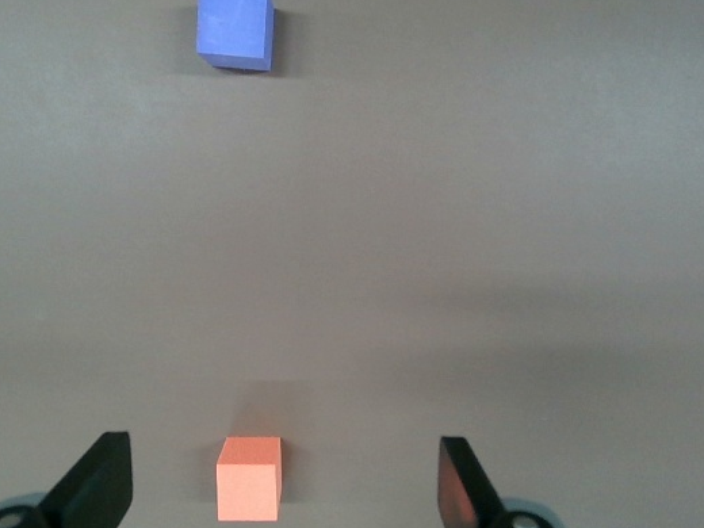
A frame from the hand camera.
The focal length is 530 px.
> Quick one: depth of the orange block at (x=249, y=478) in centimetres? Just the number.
52.7
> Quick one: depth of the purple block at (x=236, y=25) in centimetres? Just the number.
45.1
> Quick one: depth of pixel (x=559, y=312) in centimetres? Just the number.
57.6
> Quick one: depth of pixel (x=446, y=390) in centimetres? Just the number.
58.4
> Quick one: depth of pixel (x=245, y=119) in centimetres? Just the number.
52.0
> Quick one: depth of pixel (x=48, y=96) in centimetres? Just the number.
50.3
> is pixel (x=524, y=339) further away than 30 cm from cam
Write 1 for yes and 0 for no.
1
